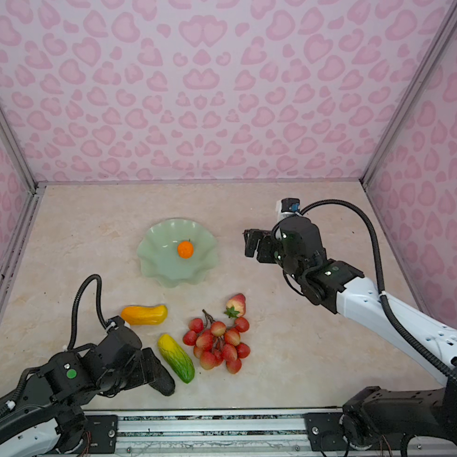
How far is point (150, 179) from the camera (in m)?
1.265
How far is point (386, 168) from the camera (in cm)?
117.0
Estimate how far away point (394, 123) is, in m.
1.070
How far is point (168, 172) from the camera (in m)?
1.236
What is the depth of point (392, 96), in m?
1.024
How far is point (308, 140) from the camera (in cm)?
114.6
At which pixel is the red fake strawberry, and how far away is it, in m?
(235, 305), 0.890 m
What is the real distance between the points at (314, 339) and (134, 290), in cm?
48.4
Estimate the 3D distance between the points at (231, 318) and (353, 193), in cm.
66.7
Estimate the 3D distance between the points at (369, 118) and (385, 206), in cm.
30.4
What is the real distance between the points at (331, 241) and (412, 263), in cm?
24.2
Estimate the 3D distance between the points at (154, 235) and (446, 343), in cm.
72.8
